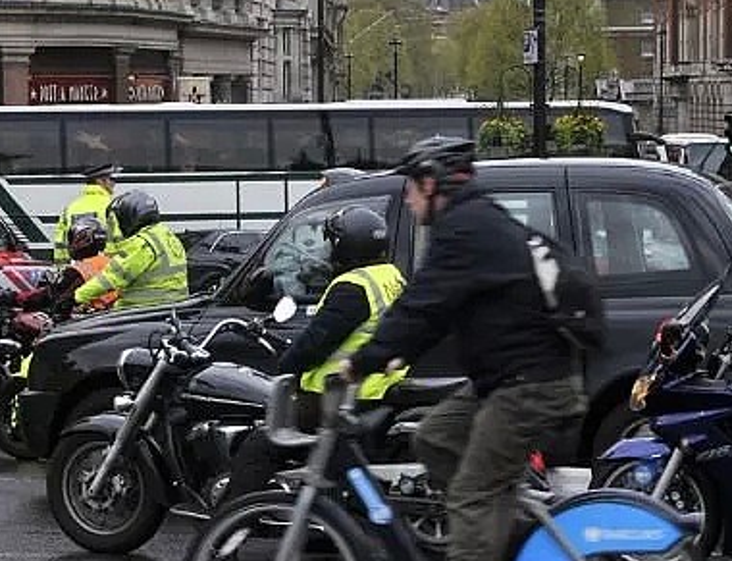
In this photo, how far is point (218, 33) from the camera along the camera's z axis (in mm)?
60509

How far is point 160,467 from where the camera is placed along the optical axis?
1016 centimetres

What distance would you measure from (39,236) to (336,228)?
33.6 meters

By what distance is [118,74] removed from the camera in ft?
166

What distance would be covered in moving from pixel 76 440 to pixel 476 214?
3.87m

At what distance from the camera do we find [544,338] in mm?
7025

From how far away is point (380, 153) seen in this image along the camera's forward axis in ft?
145

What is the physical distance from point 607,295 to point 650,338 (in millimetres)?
356

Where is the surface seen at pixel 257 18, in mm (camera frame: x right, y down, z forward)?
(-3327, -8022, 67524)

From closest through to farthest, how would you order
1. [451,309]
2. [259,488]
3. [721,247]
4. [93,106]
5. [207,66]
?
1. [451,309]
2. [259,488]
3. [721,247]
4. [93,106]
5. [207,66]

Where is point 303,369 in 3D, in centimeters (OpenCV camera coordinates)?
(-23, 32, 796)

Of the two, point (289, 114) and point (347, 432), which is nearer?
point (347, 432)

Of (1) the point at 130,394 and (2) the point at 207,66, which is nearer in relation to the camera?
(1) the point at 130,394

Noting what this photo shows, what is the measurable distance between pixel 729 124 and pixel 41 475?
2428 cm

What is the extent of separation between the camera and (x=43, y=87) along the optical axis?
161ft

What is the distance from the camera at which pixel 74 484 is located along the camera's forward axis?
10435mm

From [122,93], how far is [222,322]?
136 ft

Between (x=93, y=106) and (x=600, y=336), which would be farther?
(x=93, y=106)

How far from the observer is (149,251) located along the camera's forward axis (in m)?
13.6

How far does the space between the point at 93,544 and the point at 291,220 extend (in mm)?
2293

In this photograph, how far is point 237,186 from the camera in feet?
142

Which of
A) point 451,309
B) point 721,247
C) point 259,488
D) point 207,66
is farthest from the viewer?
point 207,66

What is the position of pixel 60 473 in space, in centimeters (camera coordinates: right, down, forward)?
(-144, 91, 1041)
